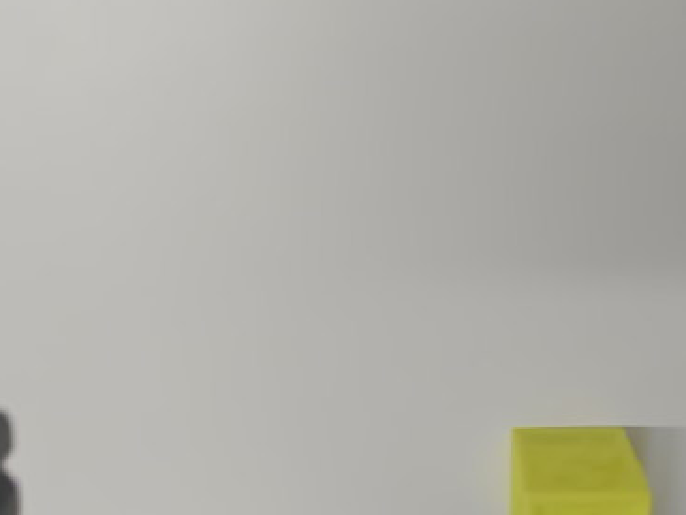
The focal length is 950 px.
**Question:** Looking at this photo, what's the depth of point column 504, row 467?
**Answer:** Around 46.9 centimetres

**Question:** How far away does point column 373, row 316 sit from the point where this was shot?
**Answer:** Around 44.3 centimetres

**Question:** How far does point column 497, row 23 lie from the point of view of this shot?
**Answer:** Around 39.1 centimetres

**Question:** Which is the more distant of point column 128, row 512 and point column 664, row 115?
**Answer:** Point column 128, row 512

